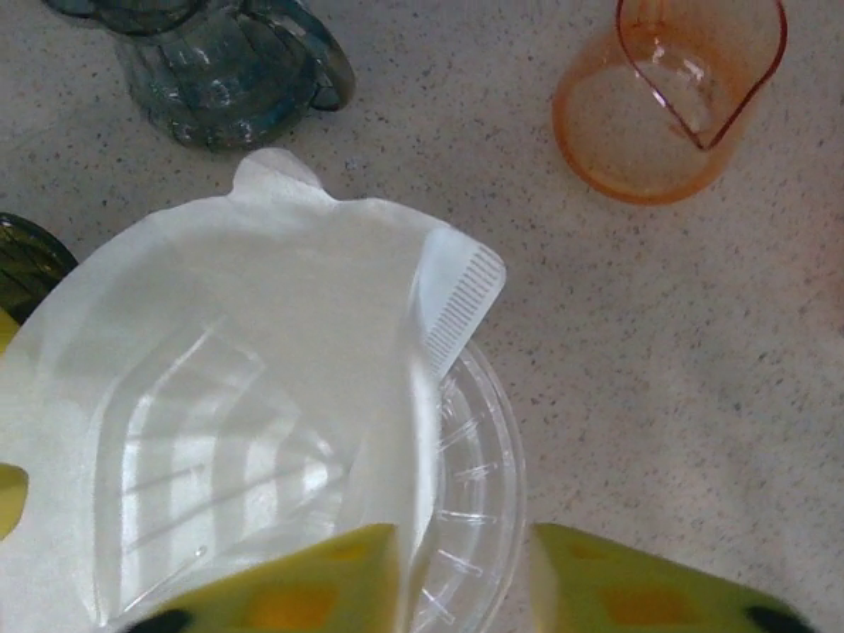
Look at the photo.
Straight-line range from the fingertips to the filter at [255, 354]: 7.9cm.
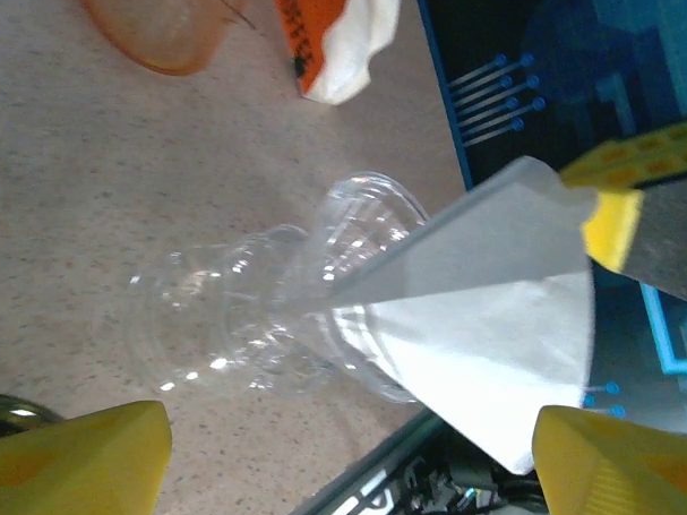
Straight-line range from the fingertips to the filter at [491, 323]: 9.7cm.
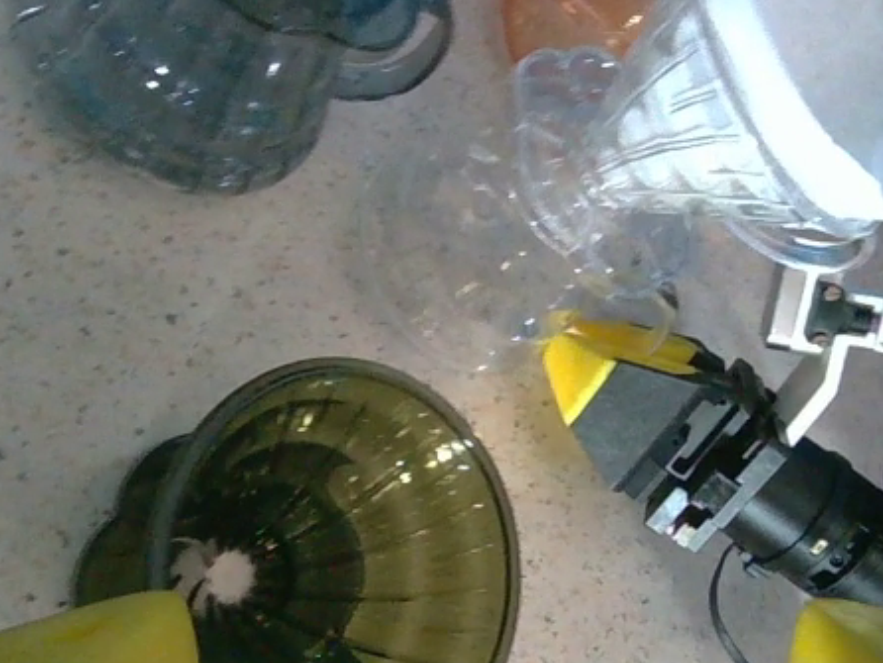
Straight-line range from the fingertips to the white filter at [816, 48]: 18.4cm.
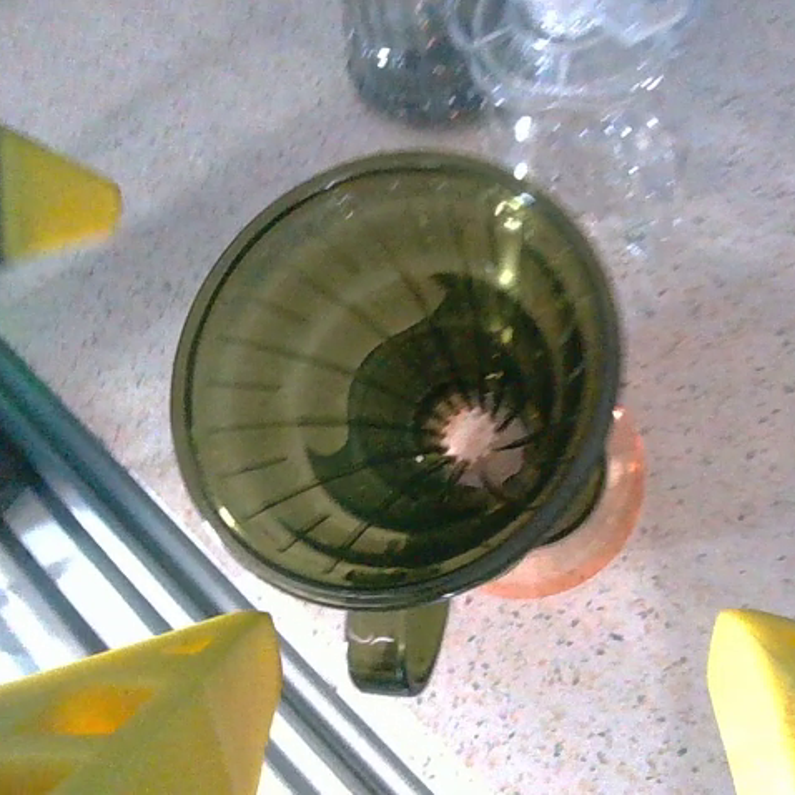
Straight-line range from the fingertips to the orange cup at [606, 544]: 17.8cm.
